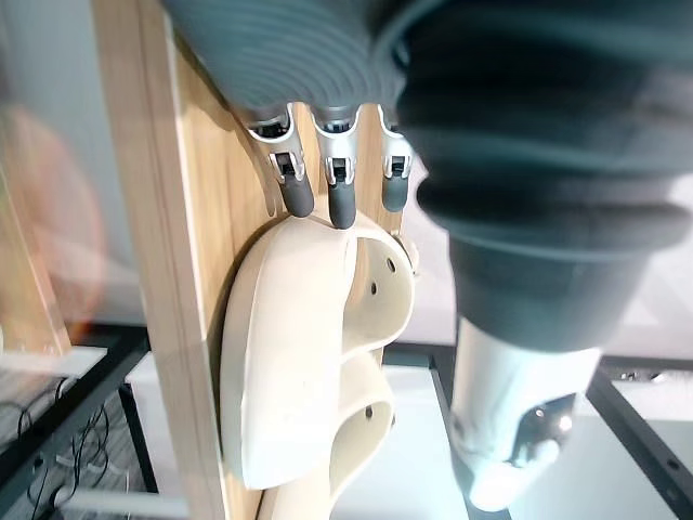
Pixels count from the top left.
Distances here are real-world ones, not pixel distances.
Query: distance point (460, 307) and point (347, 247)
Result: 2.9 in.
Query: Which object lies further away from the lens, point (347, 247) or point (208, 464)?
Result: Point (347, 247).
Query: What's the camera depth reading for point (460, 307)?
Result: 2.4 in.
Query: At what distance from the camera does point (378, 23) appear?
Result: 1.7 in.
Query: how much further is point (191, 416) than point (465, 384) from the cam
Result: 1.2 in.
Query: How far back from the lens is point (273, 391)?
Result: 3.4 in.
